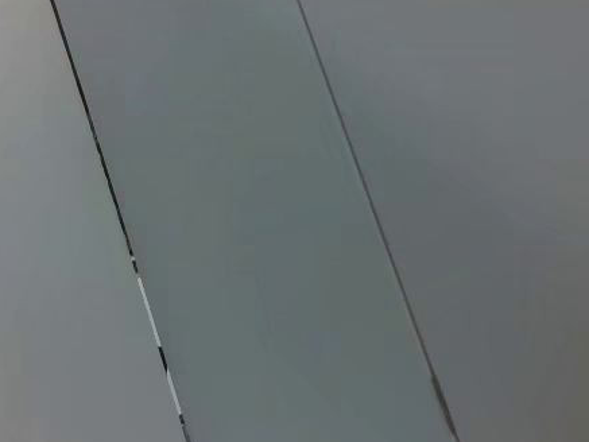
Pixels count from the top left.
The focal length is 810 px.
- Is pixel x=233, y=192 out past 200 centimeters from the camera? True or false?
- False.
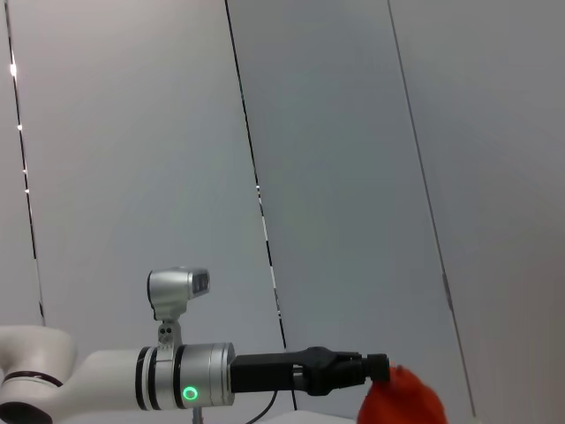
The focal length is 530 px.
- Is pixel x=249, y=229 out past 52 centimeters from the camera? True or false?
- True.
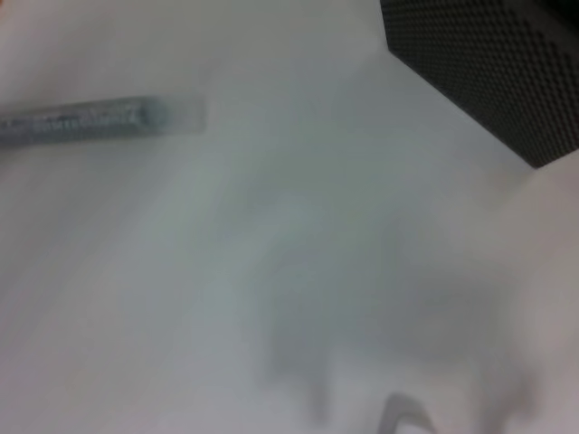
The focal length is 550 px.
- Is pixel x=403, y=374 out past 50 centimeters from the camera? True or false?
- False.
